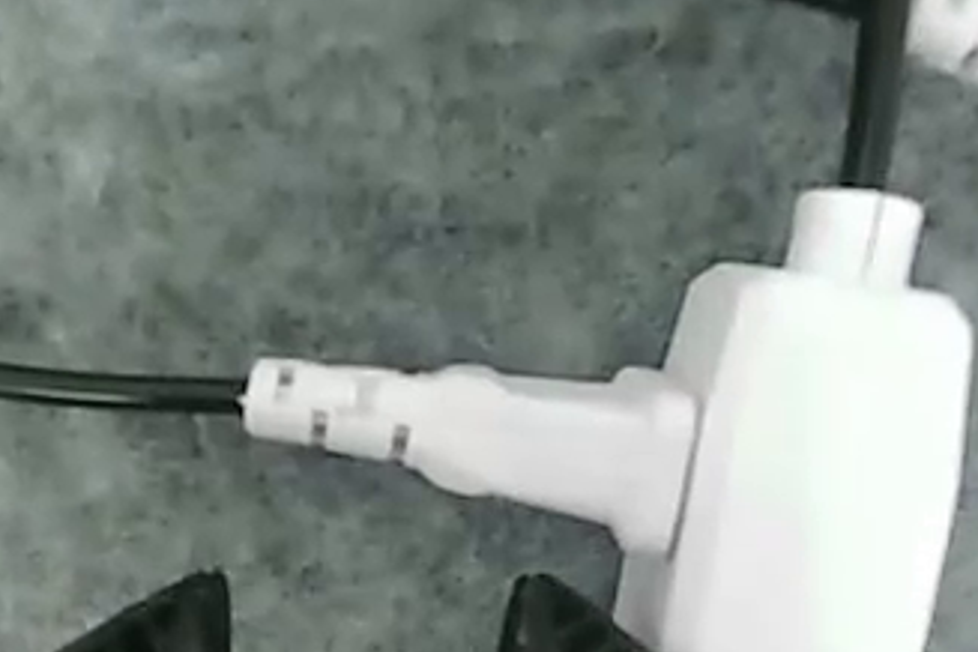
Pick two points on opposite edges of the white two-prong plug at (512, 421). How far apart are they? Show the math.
True span ≈ 3.4 cm
Edges: (316, 362), (682, 472)
Span in the image = √((682 - 316)² + (472 - 362)²) = 382 px
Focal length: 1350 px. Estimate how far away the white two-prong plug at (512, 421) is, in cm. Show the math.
Depth = focal length × true span / span in the image = 1350 × 3.4 / 382 = 12.0 cm
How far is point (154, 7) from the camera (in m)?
0.13
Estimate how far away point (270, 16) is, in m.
0.13
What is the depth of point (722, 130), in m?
0.13
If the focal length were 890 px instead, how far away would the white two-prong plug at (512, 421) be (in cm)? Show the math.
Depth = focal length × true span / span in the image = 890 × 3.4 / 382 = 7.9 cm
